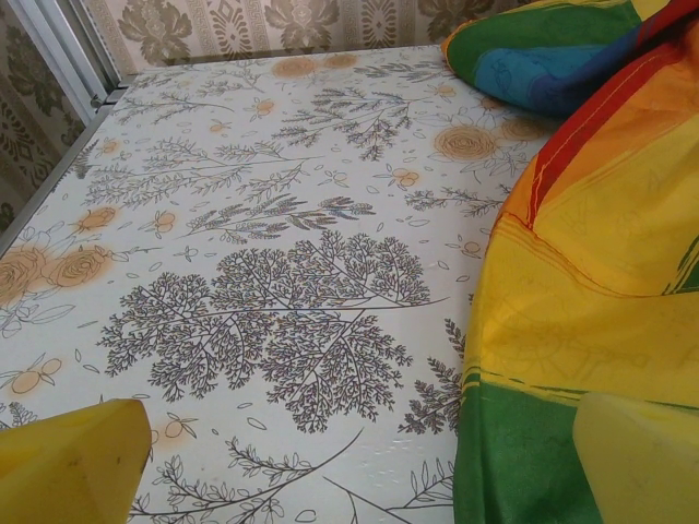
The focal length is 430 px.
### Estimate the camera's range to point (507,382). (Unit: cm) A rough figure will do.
Its depth is about 13cm.

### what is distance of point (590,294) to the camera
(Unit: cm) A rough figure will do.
Estimated at 15cm.

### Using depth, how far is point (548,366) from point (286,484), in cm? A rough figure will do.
They're about 10cm apart.

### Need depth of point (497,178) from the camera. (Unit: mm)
252mm.

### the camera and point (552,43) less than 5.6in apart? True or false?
false

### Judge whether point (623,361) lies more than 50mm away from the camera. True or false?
true

